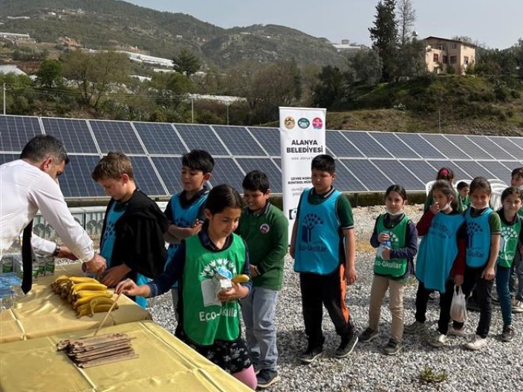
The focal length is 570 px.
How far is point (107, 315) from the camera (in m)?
3.575
